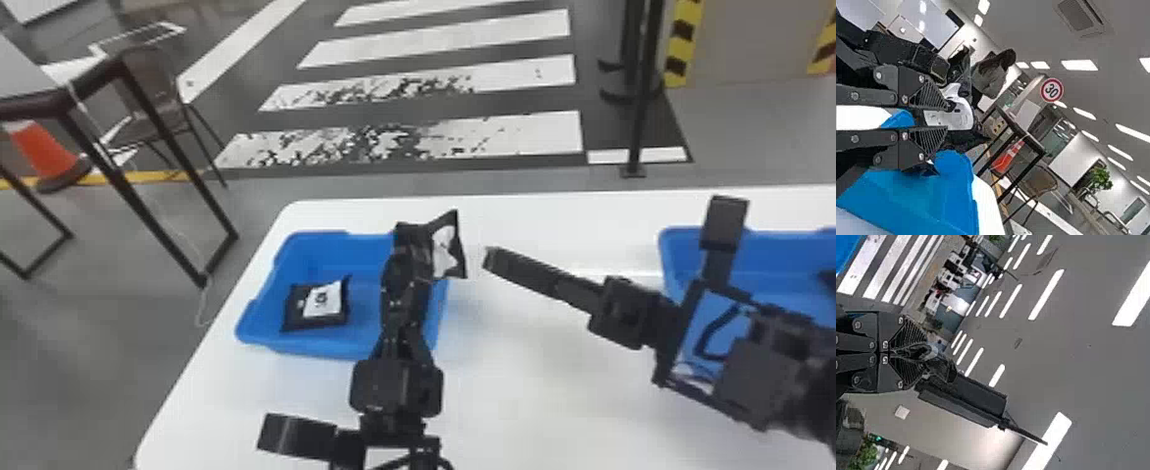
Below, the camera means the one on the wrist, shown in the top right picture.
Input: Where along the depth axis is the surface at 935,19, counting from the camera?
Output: around 6.34m
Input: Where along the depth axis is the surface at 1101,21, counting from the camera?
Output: around 2.65m
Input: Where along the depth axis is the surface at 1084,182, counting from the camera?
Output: around 7.13m
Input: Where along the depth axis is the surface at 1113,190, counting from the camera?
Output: around 6.91m
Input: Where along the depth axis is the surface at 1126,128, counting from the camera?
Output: around 4.52m
